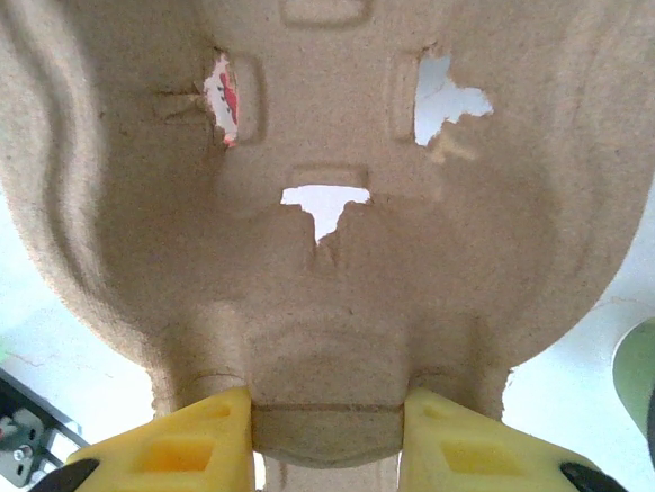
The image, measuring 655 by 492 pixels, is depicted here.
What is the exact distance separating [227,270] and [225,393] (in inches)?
0.98

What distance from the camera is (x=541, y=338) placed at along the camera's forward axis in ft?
0.263

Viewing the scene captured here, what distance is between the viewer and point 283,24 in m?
0.098

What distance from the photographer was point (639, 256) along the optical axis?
246 millimetres

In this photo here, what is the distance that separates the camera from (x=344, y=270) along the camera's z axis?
9.1 centimetres

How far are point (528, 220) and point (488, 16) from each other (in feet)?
0.122

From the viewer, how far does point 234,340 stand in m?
0.086

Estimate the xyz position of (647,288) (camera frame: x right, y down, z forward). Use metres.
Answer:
(0.177, 0.024, 0.244)

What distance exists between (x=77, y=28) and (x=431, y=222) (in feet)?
0.252

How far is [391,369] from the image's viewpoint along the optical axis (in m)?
0.082

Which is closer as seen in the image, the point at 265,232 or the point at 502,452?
the point at 502,452

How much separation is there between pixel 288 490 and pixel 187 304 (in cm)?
5.4

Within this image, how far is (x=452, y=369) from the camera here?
9.1 cm

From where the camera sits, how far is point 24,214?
0.070 metres

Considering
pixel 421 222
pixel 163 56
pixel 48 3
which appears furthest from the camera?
pixel 421 222

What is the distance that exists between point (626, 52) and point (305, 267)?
0.064m

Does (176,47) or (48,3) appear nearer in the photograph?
(48,3)

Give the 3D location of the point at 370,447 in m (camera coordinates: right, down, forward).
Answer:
(0.009, 0.040, 0.086)

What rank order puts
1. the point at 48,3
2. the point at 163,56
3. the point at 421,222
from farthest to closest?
the point at 421,222 → the point at 163,56 → the point at 48,3

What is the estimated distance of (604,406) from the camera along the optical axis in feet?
0.815

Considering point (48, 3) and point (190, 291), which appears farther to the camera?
point (190, 291)

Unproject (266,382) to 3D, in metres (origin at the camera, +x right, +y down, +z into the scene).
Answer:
(-0.012, 0.026, 0.083)

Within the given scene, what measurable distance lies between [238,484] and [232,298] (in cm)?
3.4
